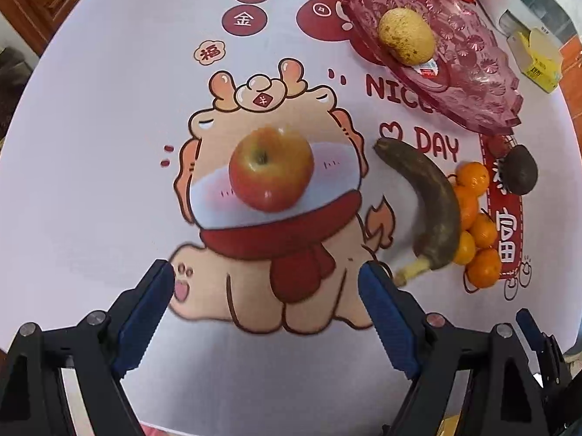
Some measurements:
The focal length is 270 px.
**If the red apple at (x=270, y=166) were nudged slightly leftward in the image, would it get farther sideways from the blackened banana?**
yes

**If a cloth were dragged sideways across the view toward the right, which would be the final one it met, the red apple or the blackened banana?**
the blackened banana

